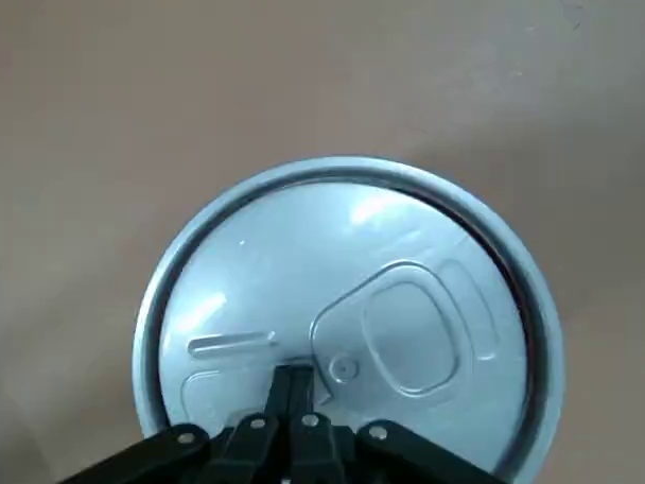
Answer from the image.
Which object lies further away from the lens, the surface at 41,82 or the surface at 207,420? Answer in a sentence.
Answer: Of the surface at 41,82 and the surface at 207,420, the more distant from the viewpoint is the surface at 41,82.
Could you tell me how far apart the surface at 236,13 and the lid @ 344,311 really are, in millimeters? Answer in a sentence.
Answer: Measured point to point, the surface at 236,13 and the lid @ 344,311 are 314 mm apart.
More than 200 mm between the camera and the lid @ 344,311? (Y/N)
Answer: N
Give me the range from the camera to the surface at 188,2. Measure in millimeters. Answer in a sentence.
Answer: The distance between the lens and the surface at 188,2 is 356 mm.
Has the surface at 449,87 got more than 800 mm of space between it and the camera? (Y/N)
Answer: N
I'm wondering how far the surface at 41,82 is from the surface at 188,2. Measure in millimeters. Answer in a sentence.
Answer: Measured in 3D, the distance from the surface at 188,2 to the surface at 41,82 is 151 mm.
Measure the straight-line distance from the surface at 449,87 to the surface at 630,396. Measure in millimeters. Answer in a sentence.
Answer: Measured point to point, the surface at 449,87 and the surface at 630,396 are 303 mm apart.
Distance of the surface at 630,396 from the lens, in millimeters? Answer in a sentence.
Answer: From where the picture was taken, the surface at 630,396 is about 347 mm away.
